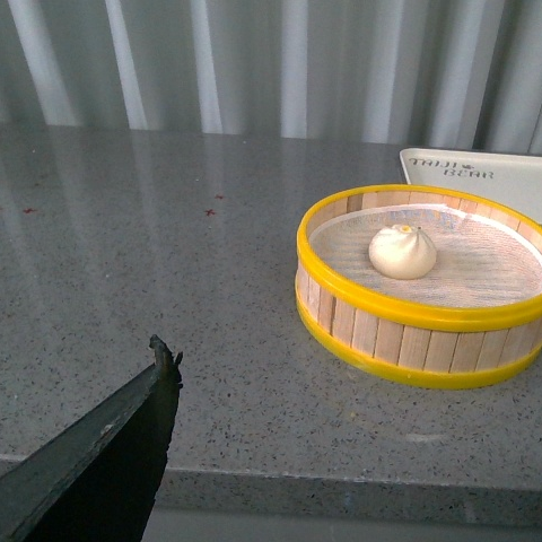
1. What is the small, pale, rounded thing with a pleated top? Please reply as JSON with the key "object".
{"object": "steamed bun"}
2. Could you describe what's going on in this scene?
A round steamer with yellow rims sits on a speckled grey countertop, holding a single pale bun. A white tray with lettering is partly visible behind it, and a grey curtain hangs at the back. A dark gripper finger pokes in from the lower left.
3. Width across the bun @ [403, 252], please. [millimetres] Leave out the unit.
57
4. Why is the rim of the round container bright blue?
It's yellow, not blue.
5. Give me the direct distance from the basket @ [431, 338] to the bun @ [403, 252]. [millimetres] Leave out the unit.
96
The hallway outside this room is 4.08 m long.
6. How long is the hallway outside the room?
4.08 m
